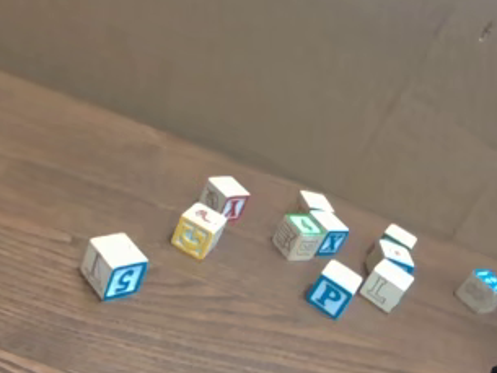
1. the spot where the whitish cube at (483, 290) is: what camera-relative move (left/right, up/down, forward/back) gets the pale wooden cube at (114, 266) there? (Unit: meters) Use signs: + is right and up and forward.
(+0.33, -0.04, +0.17)
2. Is the pale wooden cube at (114, 266) less broad than 0.07 meters?
Yes
